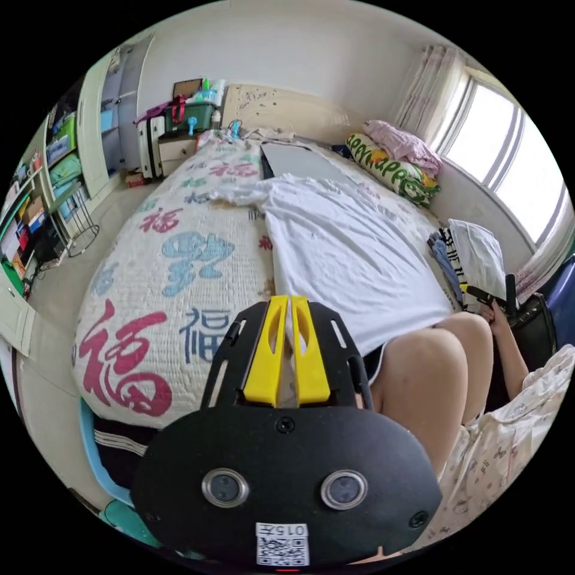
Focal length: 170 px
Input: Point [237, 283] nearer to the lens than point [220, 327]?
Output: No
Input: Point [185, 339] nearer to the lens than point [406, 187]?
Output: Yes
Input: Point [414, 342] nearer to the lens than point [252, 236]?
Output: Yes
Input: what depth is point [296, 242] at
I need it in centimetres.
Output: 56.2 centimetres
